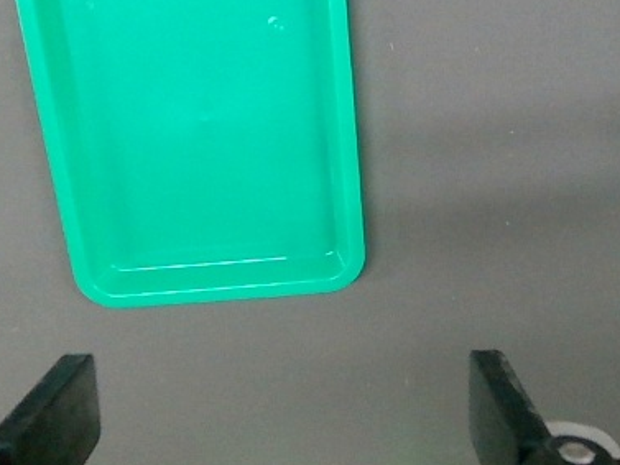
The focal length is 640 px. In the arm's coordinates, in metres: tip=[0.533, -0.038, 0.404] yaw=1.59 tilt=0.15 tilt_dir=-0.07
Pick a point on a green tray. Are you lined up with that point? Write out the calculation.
Green tray: pixel (186, 38)
Where the gripper would land: (319, 114)
Error right in the image ≈ -0.112 m
Error up in the image ≈ 0.068 m
Image right, in the arm's axes = (cos(yaw), sin(yaw)) = (cos(1.59), sin(1.59)) = (-0.019, 1.000)
Image up, in the arm's axes = (-sin(yaw), cos(yaw)) = (-1.000, -0.019)
Move = error right · image right + error up · image up = -0.112 · (-0.019, 1.000) + 0.068 · (-1.000, -0.019) = (-0.066, -0.113) m
New position = tip + move = (0.533, -0.038) + (-0.066, -0.113) = (0.467, -0.151) m
Distance to move = √((-0.066)² + (-0.113)²) = 0.131 m
Lined up (within 0.02 m)? 0.131 ≥ 0.02, so no
